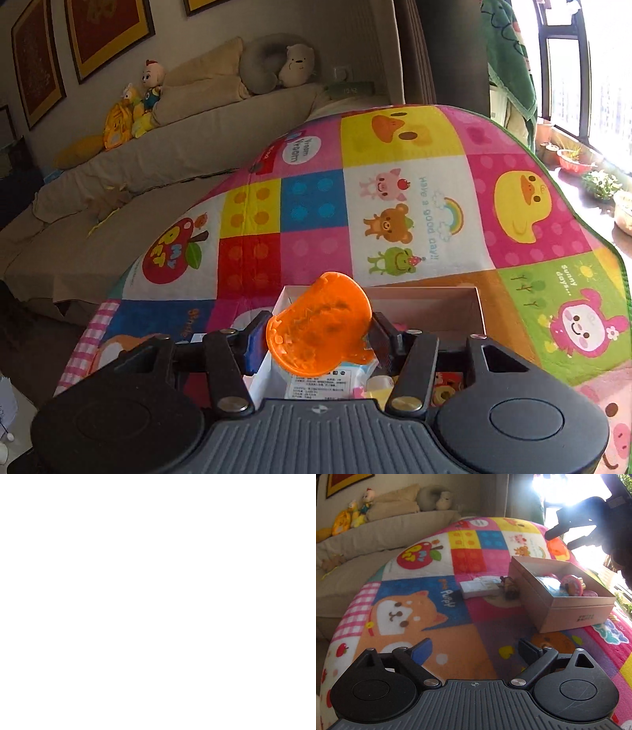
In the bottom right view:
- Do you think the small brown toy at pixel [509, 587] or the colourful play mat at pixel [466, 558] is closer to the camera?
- The small brown toy
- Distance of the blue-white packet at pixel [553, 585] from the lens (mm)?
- 257 millimeters
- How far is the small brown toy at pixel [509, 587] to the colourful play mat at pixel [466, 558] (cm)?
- 18.5 centimeters
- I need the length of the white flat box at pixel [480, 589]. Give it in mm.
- 77 millimeters
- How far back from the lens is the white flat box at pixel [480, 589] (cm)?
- 29.4 centimeters
